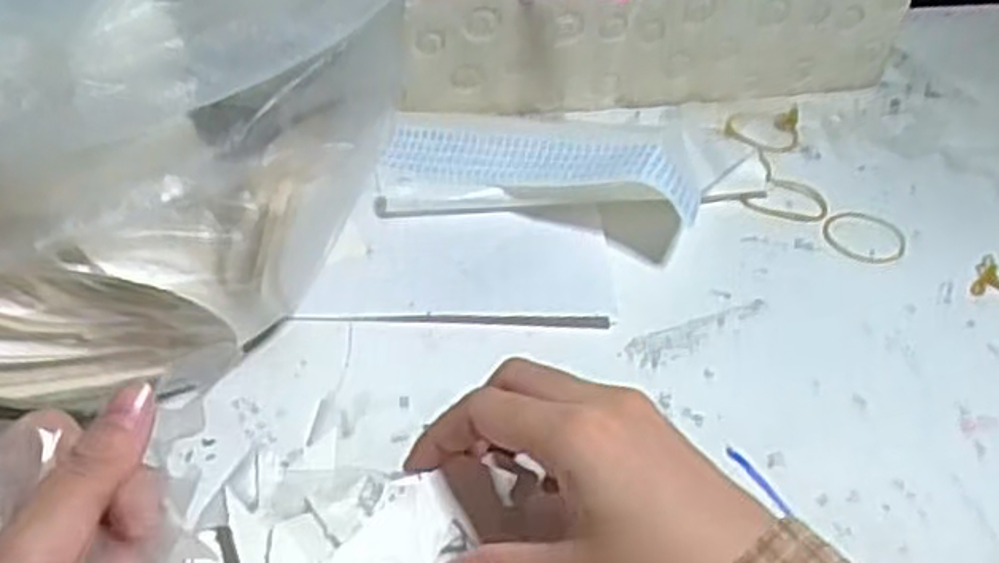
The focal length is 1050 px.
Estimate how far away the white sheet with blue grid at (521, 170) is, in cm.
54.4
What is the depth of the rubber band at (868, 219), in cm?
54.7
